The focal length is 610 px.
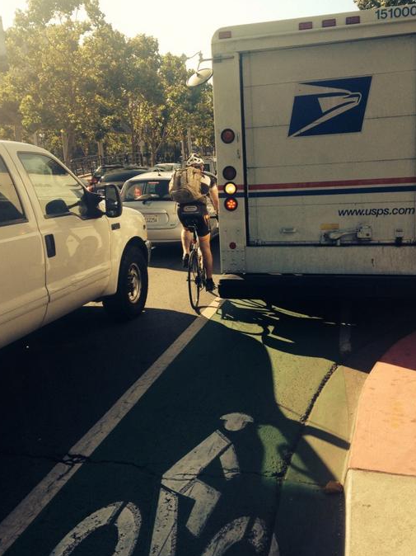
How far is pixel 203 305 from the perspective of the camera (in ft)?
26.3

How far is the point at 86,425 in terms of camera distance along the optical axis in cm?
460

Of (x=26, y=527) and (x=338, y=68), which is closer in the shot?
(x=26, y=527)

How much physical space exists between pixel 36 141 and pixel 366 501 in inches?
1806

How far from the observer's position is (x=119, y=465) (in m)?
3.97

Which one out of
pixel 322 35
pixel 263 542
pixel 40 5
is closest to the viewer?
pixel 263 542

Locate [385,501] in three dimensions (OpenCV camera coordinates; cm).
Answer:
(95, 120, 332)

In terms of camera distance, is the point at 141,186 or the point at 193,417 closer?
the point at 193,417

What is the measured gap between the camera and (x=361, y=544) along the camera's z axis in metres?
3.01

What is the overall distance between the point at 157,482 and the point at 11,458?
43.2 inches

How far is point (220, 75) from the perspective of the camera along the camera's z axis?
6266 mm

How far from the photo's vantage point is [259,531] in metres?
3.26

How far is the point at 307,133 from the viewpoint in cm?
614

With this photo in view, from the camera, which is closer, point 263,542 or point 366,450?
point 263,542

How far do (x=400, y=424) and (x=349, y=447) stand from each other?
0.41 m

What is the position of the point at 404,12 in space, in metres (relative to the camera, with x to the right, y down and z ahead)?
(1.82, -2.46, 5.62)

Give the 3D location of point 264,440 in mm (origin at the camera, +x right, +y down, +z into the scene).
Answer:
(391, 1113, 4245)

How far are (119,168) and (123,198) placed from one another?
2081 centimetres

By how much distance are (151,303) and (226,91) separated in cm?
313

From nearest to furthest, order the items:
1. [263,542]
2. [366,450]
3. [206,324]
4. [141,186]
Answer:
[263,542]
[366,450]
[206,324]
[141,186]

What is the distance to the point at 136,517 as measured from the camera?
3.40 metres

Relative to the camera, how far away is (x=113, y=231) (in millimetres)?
6762

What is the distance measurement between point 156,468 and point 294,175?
349 cm
